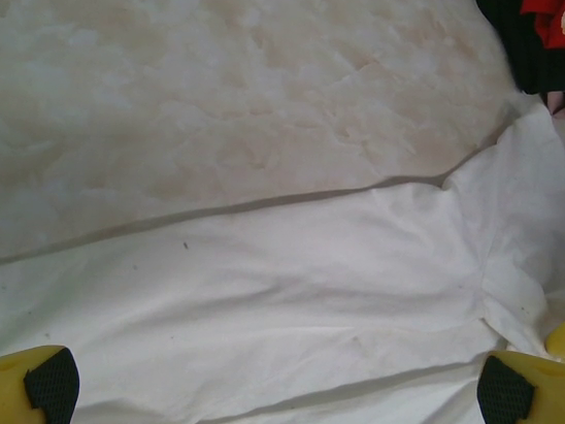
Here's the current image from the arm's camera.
The approach depth from the fingertips to the cloth at x=323, y=331 is about 14.2 centimetres.
The left/right gap between the gripper fingers and the cloth at x=323, y=331 measures 3.1 centimetres right.
